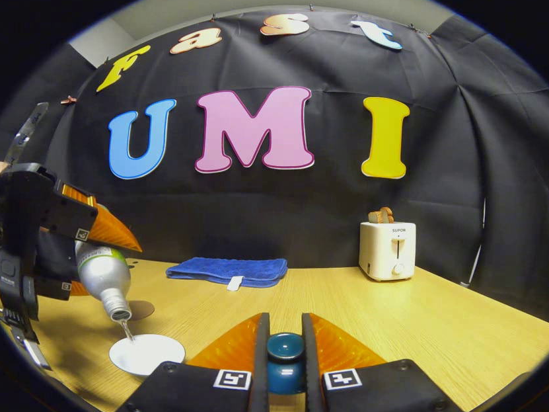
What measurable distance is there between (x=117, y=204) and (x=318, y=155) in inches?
32.43

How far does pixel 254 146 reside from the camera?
66.8 cm

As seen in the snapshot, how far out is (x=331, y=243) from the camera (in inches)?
27.43

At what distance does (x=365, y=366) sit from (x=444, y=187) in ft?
2.455

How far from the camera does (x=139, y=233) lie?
2.432ft

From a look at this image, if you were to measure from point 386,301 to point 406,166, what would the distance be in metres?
0.499

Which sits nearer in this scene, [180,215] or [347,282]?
[347,282]

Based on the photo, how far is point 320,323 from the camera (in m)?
0.113

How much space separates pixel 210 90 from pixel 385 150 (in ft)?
2.161

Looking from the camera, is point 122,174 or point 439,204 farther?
point 122,174

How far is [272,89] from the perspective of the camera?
2.086 ft

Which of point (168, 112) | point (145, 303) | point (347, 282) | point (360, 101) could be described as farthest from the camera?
point (168, 112)

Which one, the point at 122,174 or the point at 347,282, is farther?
the point at 122,174

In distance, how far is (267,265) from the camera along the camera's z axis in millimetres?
665

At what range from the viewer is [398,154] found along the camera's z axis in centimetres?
60.2

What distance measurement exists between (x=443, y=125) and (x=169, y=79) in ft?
3.500

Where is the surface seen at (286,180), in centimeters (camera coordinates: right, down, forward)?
(3.8, -9.2, 67.9)

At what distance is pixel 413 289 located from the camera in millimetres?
388

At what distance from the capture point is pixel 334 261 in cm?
70.5

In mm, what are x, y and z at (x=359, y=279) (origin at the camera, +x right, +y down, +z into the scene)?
(245, 236, 541)

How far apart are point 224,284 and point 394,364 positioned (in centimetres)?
56.5

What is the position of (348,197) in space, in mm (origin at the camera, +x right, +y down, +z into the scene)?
(243, -35, 668)

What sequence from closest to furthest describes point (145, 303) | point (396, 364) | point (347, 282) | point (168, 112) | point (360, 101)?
point (396, 364) < point (145, 303) < point (347, 282) < point (360, 101) < point (168, 112)
